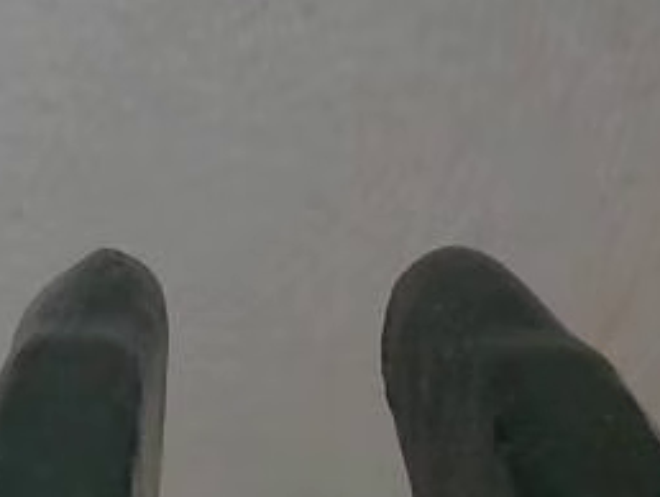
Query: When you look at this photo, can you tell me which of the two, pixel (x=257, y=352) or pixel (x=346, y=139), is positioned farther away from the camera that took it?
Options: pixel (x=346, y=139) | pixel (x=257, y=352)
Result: pixel (x=257, y=352)
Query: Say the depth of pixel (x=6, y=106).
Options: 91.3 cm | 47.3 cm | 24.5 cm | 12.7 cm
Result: 24.5 cm
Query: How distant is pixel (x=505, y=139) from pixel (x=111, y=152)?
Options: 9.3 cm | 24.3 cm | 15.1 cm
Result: 9.3 cm
